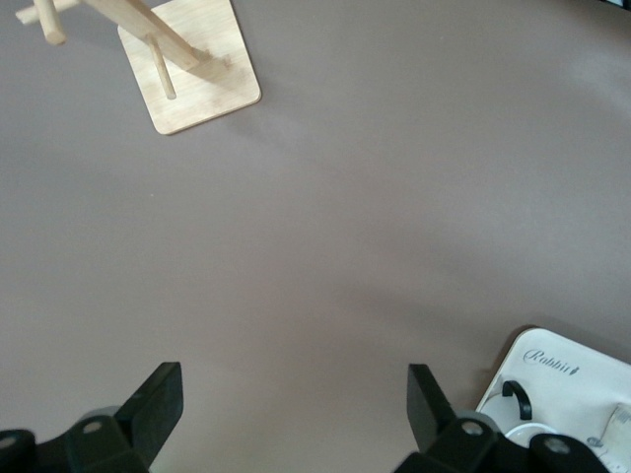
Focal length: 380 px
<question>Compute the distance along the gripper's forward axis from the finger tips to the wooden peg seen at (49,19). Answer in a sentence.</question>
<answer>Looking down the gripper's axis, the fingertips are behind the wooden peg seen at (49,19) by 74 millimeters.</answer>
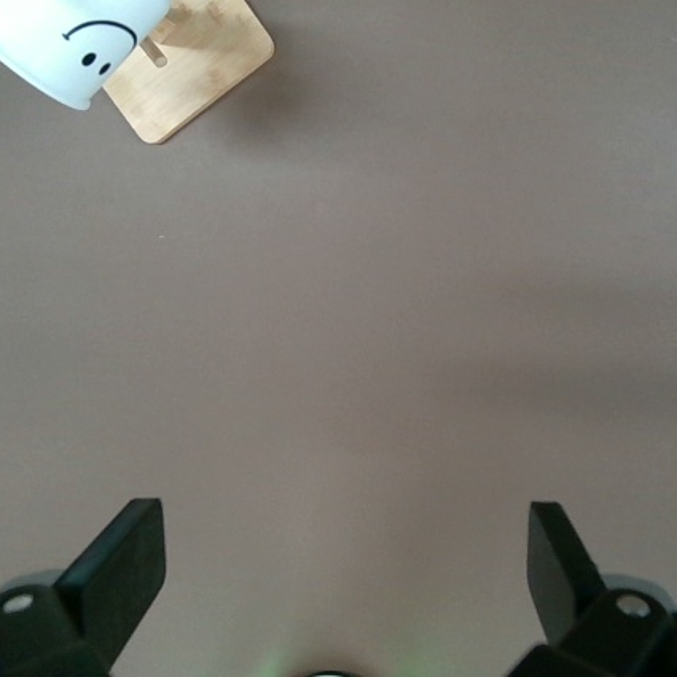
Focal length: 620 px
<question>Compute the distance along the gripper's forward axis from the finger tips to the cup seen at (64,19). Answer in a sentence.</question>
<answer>Looking down the gripper's axis, the fingertips are behind the cup seen at (64,19) by 179 millimeters.</answer>
